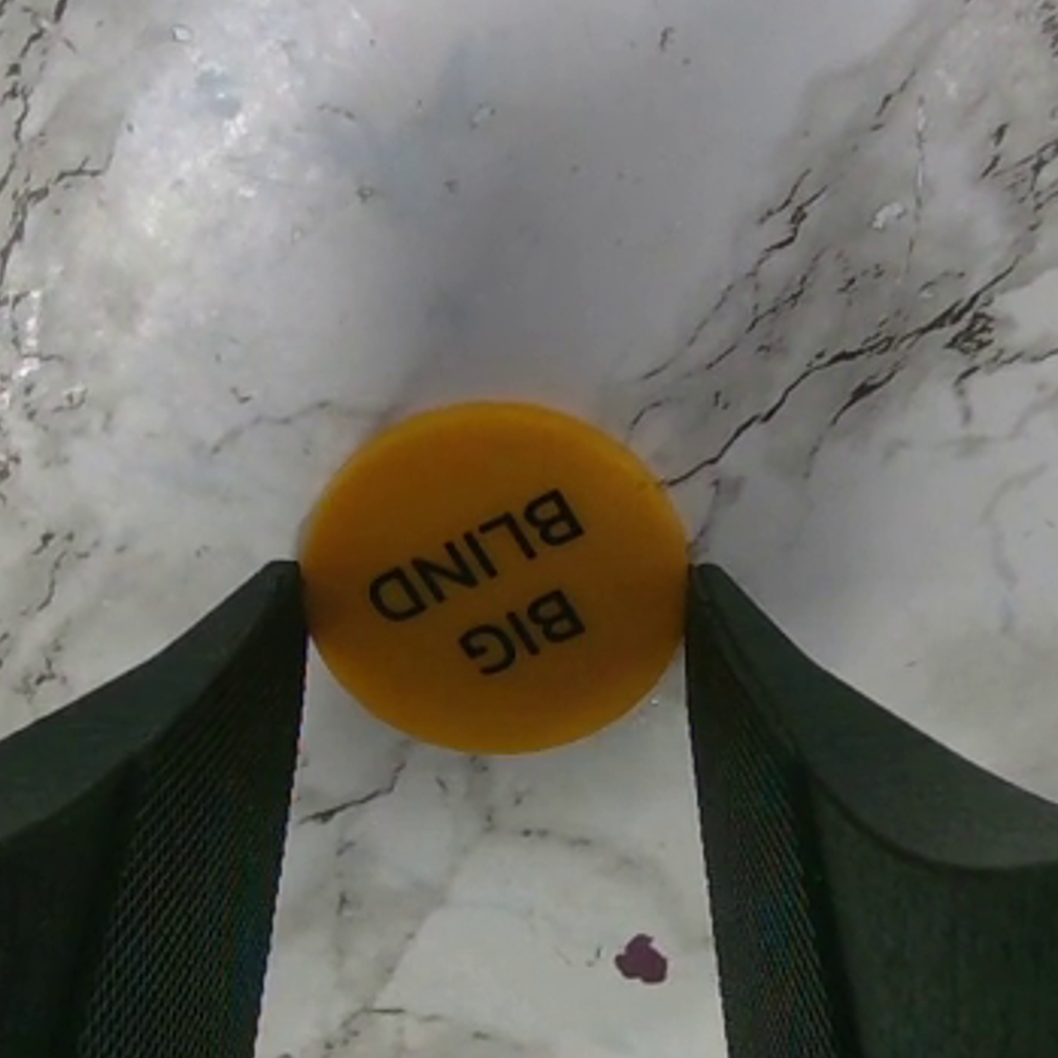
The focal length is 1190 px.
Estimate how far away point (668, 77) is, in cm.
12.8
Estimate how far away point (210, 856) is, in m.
0.098
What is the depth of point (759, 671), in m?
0.107
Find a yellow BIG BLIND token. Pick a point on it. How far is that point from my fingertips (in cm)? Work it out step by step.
Where the fingertips would meet: at (495, 592), depth ~ 14.9 cm
Yellow BIG BLIND token: at (495, 556), depth ~ 14.4 cm
Forward = object depth - fingertip depth = 14.4 - 14.9 = -0.5 cm
Right of the fingertips ~ 0.0 cm
Down from the fingertips ~ -0.5 cm
Straight-line distance = sqrt(forward**2 + right**2 + down**2) = sqrt((-0.5)**2 + 0.0**2 + (-0.5)**2) = 0.7 cm
